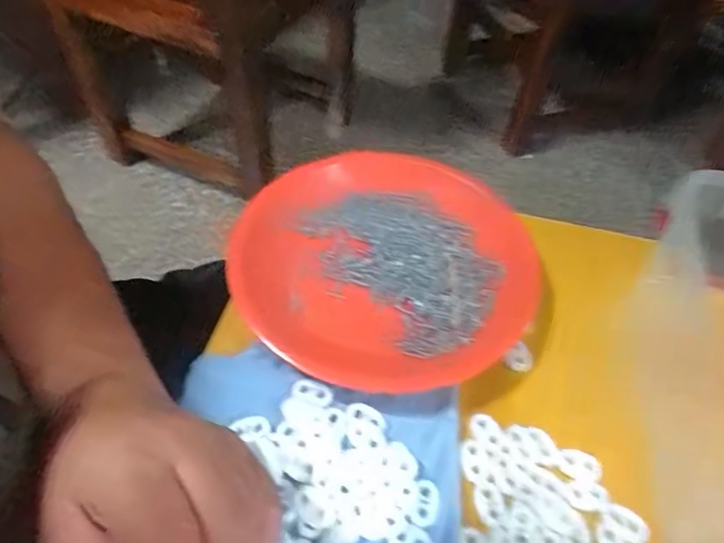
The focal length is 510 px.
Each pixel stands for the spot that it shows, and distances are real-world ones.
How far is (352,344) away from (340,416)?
1.69 inches

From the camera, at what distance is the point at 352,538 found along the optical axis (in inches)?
9.84

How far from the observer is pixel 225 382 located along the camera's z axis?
294mm

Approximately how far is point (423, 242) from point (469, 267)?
3.7cm

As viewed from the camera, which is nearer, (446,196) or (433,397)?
(433,397)

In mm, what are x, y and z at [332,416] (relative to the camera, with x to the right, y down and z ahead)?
(-16, 80, 285)

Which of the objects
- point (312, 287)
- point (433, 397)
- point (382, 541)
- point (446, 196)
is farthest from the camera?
point (446, 196)

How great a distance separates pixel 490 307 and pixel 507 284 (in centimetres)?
2.3

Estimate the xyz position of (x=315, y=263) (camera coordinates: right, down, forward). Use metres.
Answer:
(-0.031, -0.005, 0.348)

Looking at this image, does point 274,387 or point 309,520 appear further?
point 274,387

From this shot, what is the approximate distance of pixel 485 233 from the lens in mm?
367

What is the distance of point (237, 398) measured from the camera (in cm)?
29.1

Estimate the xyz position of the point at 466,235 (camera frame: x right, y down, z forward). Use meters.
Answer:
(0.075, -0.026, 0.366)

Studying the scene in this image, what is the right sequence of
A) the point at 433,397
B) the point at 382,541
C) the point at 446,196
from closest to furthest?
the point at 382,541
the point at 433,397
the point at 446,196

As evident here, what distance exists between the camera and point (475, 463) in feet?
0.896

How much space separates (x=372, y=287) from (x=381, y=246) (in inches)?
1.36

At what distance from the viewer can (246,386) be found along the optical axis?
294 millimetres

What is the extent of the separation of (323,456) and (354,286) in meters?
0.111

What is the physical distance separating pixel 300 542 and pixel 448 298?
164 millimetres

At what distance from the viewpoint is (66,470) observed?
0.192 m

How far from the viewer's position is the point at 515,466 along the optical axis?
274mm

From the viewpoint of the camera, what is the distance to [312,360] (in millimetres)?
285

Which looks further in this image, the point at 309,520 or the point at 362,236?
the point at 362,236
